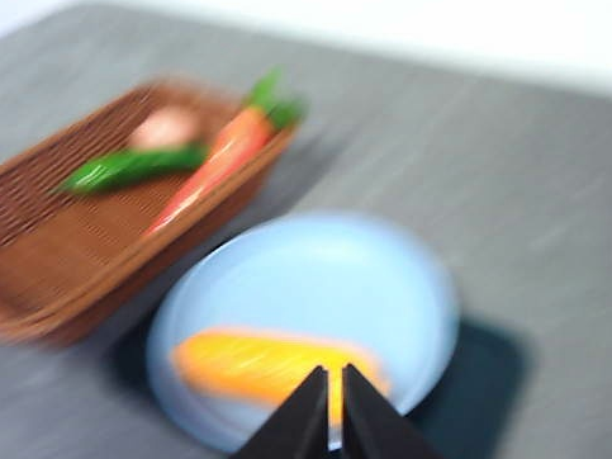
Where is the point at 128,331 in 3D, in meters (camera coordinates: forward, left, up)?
(0.430, 0.132, -0.076)

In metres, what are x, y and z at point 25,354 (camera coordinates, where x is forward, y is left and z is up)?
(0.425, 0.203, -0.091)

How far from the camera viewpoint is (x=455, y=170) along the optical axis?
0.550 metres

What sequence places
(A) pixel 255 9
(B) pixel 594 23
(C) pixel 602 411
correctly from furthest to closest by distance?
1. (A) pixel 255 9
2. (B) pixel 594 23
3. (C) pixel 602 411

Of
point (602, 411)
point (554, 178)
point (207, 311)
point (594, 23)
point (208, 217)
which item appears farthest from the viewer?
point (594, 23)

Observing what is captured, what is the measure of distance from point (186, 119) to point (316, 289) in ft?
0.772

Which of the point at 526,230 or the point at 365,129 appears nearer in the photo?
the point at 526,230

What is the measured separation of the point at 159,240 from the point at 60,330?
8.8 cm

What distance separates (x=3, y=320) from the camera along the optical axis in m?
0.370

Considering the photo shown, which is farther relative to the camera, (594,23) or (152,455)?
(594,23)

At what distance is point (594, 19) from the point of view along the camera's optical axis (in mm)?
588

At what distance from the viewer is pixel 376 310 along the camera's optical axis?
418 mm

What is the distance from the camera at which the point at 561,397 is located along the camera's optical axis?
0.359 m

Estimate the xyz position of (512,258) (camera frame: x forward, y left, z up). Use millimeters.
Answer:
(456, -167, -23)

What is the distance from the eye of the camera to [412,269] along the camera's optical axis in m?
0.417

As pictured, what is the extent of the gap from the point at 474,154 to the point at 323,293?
23.9 cm

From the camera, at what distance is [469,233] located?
48.3 centimetres

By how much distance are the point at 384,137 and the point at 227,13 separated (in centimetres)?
37.4

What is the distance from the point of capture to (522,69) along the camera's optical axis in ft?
2.160

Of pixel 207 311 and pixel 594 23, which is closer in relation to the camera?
pixel 207 311

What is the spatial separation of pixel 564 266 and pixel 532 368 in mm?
105

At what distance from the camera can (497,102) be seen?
633 millimetres
